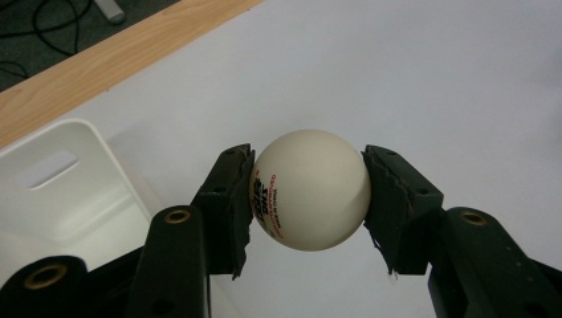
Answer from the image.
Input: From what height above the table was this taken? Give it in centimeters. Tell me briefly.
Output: It's 26.3 cm up.
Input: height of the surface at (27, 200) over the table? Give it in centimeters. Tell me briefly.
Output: Its height is 4.8 cm.
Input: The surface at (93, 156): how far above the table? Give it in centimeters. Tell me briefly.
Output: Its height is 5.3 cm.
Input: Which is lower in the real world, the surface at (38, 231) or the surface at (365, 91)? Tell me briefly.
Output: The surface at (365, 91) is lower.
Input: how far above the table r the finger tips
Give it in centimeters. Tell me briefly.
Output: The tips are 15.6 cm up.
